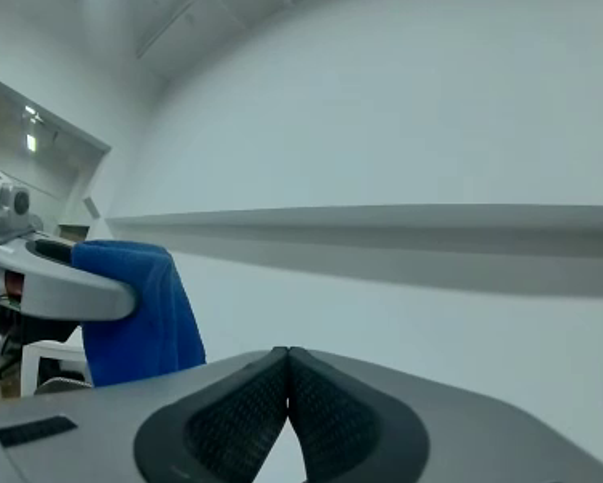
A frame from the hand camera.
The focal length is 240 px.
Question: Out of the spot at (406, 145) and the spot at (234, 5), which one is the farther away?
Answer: the spot at (234, 5)

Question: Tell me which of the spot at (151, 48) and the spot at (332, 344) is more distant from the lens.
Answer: the spot at (151, 48)

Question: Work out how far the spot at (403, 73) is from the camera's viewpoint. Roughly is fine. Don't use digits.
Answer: sixty-two centimetres

